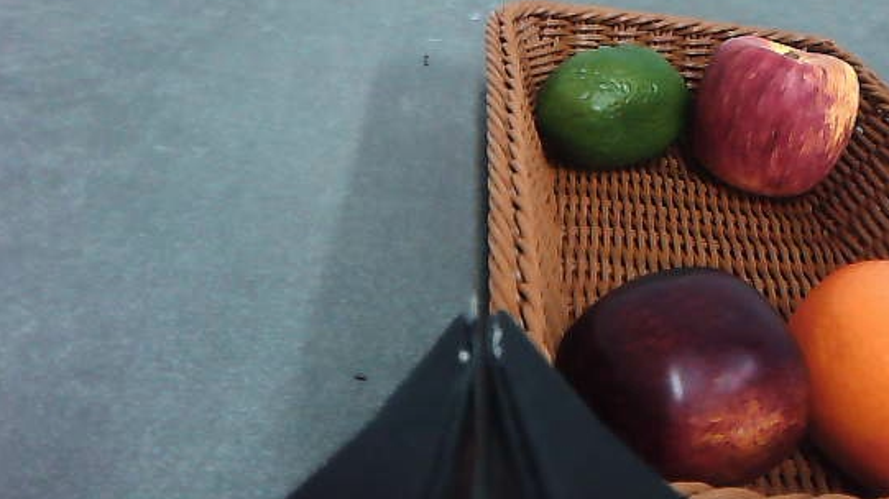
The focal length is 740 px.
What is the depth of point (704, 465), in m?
0.189
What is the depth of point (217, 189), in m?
0.335
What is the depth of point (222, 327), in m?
0.269
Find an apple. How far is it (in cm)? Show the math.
Location: (776, 107)
Edges: (754, 193), (791, 48)
Apparent span = √((791 - 754)² + (193 - 48)²) = 150 px
Actual span ≈ 6.8 cm
Distance = focal length × actual span / apparent span = 740 × 6.8 / 150 = 33.5 cm
